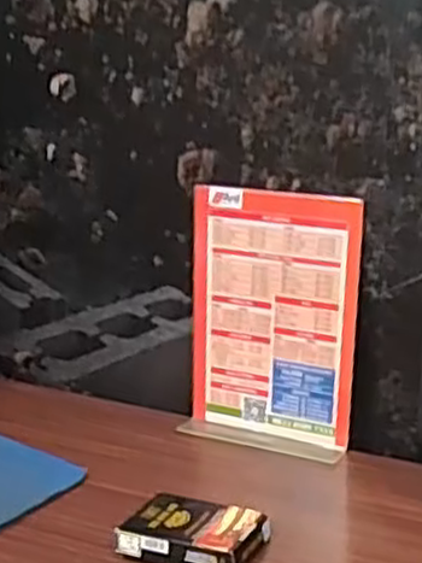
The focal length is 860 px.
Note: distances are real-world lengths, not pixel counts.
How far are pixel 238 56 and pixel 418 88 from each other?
0.150 meters

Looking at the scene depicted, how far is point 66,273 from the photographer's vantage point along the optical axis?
852 mm

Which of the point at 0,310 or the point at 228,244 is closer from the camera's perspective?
the point at 228,244

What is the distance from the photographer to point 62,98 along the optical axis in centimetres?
79.5

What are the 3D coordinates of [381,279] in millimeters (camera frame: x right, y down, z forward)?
(138, -2, 693)

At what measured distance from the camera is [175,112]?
745 millimetres

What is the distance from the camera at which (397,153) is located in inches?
25.86

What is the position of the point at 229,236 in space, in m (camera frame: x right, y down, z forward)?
(0.017, -0.037, 0.742)

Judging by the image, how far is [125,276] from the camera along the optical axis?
819mm

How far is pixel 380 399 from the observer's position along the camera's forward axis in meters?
0.727

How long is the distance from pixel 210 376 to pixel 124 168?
19.9 cm

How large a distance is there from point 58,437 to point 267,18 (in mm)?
387

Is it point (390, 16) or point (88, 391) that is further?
point (88, 391)

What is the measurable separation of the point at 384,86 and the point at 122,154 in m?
0.251

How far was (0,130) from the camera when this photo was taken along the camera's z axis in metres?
0.845

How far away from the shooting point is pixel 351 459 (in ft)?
2.321

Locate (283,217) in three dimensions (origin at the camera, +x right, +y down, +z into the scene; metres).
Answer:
(0.060, -0.052, 0.715)

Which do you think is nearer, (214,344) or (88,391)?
(214,344)

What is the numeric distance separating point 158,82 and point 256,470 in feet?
1.087

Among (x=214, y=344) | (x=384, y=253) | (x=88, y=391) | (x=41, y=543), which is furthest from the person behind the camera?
(x=88, y=391)

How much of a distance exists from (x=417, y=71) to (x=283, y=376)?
0.270 metres

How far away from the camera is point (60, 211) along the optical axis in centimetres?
83.7

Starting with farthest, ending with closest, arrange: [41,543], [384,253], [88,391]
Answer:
1. [88,391]
2. [384,253]
3. [41,543]
